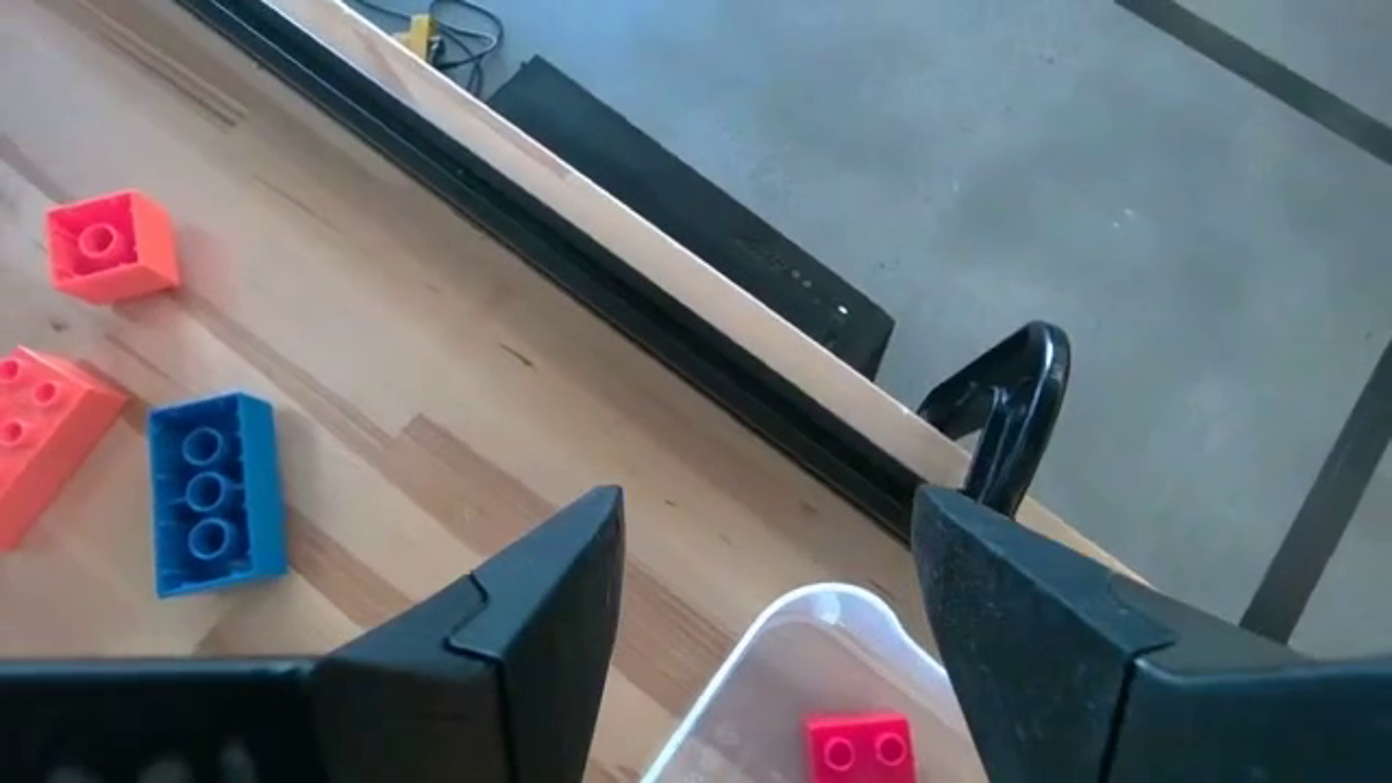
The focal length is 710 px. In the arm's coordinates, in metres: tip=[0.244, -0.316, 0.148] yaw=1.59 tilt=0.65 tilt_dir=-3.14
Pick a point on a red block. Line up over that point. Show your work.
Red block: at (858, 742)
Where the gripper would land: (733, 566)
Offset right in the image ≈ 0.038 m
Offset up in the image ≈ -0.056 m
Image right, in the arm's axes = (cos(yaw), sin(yaw)) = (cos(1.59), sin(1.59)) = (-0.019, 1.000)
Image up, in the arm's axes = (-sin(yaw), cos(yaw)) = (-1.000, -0.019)
Move = offset right * image right + offset up * image up = 0.038 * (-0.019, 1.000) + (-0.056) * (-1.000, -0.019) = (0.055, 0.039) m
Target = tip + move = (0.244, -0.316) + (0.055, 0.039) = (0.299, -0.277) m
Distance to move = sqrt(0.055^2 + 0.039^2) = 0.067 m
Lined up before the move (within 0.02 m)? 0.067 >= 0.02, so no
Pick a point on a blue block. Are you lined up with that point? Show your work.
Blue block: at (214, 470)
Where the gripper would land: (733, 566)
Offset right in the image ≈ -0.179 m
Offset up in the image ≈ 0.029 m
Image right, in the arm's axes = (cos(yaw), sin(yaw)) = (cos(1.59), sin(1.59)) = (-0.019, 1.000)
Image up, in the arm's axes = (-sin(yaw), cos(yaw)) = (-1.000, -0.019)
Move = offset right * image right + offset up * image up = -0.179 * (-0.019, 1.000) + 0.029 * (-1.000, -0.019) = (-0.026, -0.180) m
Target = tip + move = (0.244, -0.316) + (-0.026, -0.180) = (0.218, -0.496) m
Distance to move = sqrt((-0.026)^2 + (-0.180)^2) = 0.182 m
Lined up (within 0.02 m)? 0.182 >= 0.02, so no
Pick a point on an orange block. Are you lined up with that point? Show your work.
Orange block: at (114, 262)
Where the gripper would land: (733, 566)
Offset right in the image ≈ -0.229 m
Offset up in the image ≈ 0.105 m
Image right, in the arm's axes = (cos(yaw), sin(yaw)) = (cos(1.59), sin(1.59)) = (-0.019, 1.000)
Image up, in the arm's axes = (-sin(yaw), cos(yaw)) = (-1.000, -0.019)
Move = offset right * image right + offset up * image up = -0.229 * (-0.019, 1.000) + 0.105 * (-1.000, -0.019) = (-0.101, -0.231) m
Target = tip + move = (0.244, -0.316) + (-0.101, -0.231) = (0.143, -0.547) m
Distance to move = sqrt((-0.101)^2 + (-0.231)^2) = 0.252 m
Lined up (within 0.02 m)? 0.252 >= 0.02, so no
